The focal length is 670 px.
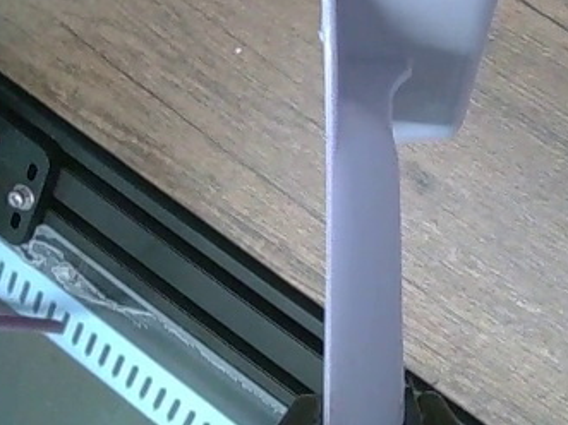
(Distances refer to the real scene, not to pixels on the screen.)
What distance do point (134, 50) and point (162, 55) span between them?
0.017 m

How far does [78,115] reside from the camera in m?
0.387

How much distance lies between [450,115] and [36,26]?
32.4 cm

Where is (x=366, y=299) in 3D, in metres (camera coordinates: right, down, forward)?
(0.011, 0.011, 0.085)

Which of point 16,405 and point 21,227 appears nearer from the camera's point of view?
point 21,227

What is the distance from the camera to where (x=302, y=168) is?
0.334 meters

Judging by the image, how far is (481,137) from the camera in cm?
29.0

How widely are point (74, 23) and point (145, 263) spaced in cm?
13.7

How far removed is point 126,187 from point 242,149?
0.079 metres

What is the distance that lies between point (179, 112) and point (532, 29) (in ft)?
0.600

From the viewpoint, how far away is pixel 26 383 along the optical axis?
1.519 feet

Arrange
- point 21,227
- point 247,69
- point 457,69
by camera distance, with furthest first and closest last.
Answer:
point 21,227
point 247,69
point 457,69

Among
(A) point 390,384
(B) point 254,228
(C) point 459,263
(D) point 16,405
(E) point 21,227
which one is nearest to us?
(A) point 390,384

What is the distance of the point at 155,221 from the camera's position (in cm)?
38.5

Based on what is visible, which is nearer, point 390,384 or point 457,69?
point 390,384

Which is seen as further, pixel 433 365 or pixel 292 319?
pixel 292 319

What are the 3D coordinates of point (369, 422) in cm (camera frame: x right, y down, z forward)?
(1.0, 2.5, 8.0)

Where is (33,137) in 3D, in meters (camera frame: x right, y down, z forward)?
(-0.141, -0.043, 0.394)

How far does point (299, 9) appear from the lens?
1.028 ft

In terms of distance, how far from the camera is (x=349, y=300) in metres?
0.085

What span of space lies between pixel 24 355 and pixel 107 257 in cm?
10.7

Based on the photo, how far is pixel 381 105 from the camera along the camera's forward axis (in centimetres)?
9.9

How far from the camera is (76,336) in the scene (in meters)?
0.429
